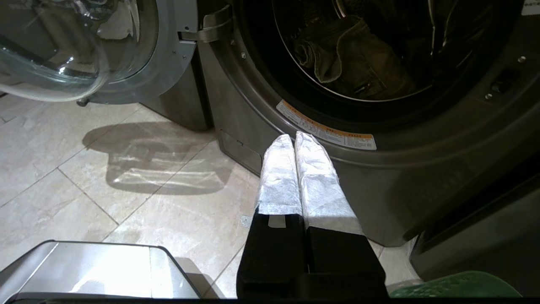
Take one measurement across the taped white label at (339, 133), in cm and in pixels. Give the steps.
True size ≈ 23.3 cm
Endpoints: (277, 109), (376, 148)
Apparent size = √((376 - 277)² + (148 - 109)²) = 106 px
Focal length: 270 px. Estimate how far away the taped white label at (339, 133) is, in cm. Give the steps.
Depth = focal length × true size / apparent size = 270 × 23.3 / 106 = 59.3 cm
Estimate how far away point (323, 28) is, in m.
0.65
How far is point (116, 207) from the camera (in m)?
0.81
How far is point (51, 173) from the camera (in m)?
0.87
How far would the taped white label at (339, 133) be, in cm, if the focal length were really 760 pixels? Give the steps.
Depth = focal length × true size / apparent size = 760 × 23.3 / 106 = 167.1 cm
